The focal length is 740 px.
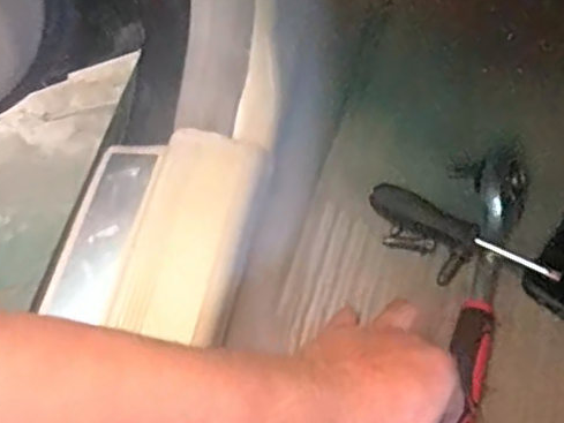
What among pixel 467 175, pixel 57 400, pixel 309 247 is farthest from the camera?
pixel 467 175

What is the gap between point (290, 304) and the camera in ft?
1.68

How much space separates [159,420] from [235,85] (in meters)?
0.24

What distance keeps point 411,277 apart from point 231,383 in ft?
0.89

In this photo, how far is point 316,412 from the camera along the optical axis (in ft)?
1.08

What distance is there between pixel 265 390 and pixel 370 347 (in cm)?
7.9

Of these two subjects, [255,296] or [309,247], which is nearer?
[255,296]

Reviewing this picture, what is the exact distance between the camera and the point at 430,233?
0.56 m

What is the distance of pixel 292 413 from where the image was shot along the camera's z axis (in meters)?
0.32

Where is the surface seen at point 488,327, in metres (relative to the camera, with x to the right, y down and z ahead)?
(0.142, 0.080, 0.507)

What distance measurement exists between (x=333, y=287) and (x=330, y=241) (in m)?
0.04

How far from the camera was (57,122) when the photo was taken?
2.956 ft

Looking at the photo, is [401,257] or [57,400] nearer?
[57,400]

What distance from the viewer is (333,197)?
1.877ft

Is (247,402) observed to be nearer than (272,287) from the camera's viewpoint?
Yes

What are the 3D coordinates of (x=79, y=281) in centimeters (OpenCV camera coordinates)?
(-12.5, 4.3, 45.5)

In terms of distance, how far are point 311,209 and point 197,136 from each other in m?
0.12

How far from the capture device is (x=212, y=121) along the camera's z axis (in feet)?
1.59

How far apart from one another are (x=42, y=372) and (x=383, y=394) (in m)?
0.16

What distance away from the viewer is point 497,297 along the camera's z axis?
1.782 ft

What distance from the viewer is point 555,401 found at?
19.81 inches

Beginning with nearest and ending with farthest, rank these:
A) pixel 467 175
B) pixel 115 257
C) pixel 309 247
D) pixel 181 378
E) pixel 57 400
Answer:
pixel 57 400 < pixel 181 378 < pixel 115 257 < pixel 309 247 < pixel 467 175

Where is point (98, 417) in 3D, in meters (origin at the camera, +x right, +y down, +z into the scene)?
(-0.070, 0.079, 0.282)
